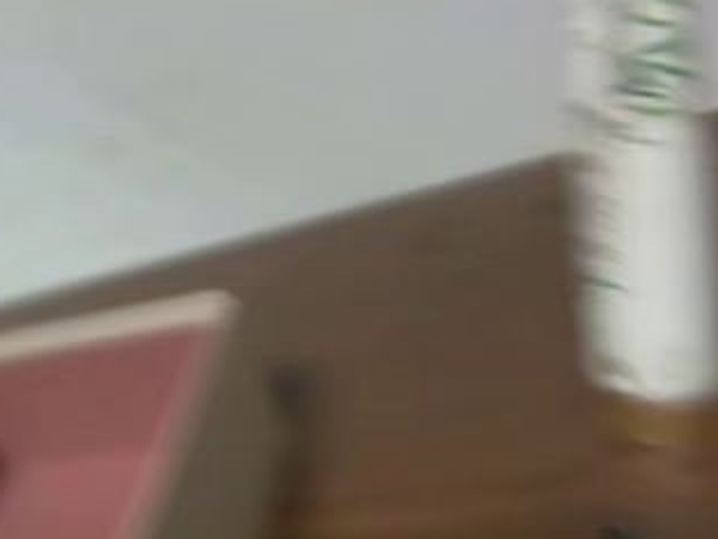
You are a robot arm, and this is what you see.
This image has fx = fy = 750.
Q1. Of the two, the spot at column 455, row 196 and the spot at column 141, row 475, which one is farther back?
A1. the spot at column 455, row 196

Q2. Where along the depth axis is the spot at column 375, row 47, counting from the camera? [mm] Don't use digits.
A2. five hundred sixty-one millimetres

Q3. Give the depth of the spot at column 182, row 113 relative to the camera. [mm] Don't use digits.
A3. five hundred seventy-seven millimetres

